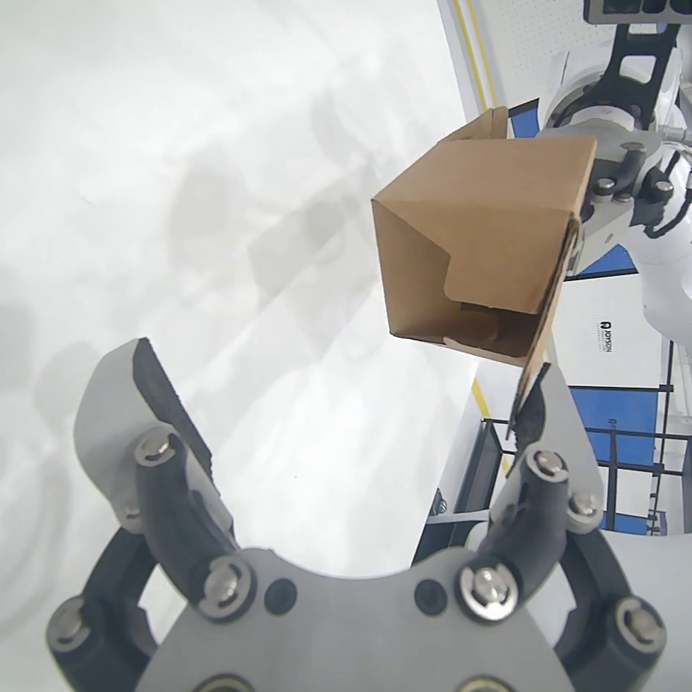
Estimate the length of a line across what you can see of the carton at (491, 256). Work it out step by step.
Actual size ≈ 8.1 cm
Endpoints: (374, 224), (564, 276)
Size in pixels = sqrt((564 - 374)^2 + (276 - 224)^2) = 197 px
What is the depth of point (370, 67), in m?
0.338
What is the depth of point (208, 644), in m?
0.049
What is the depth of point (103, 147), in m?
0.157
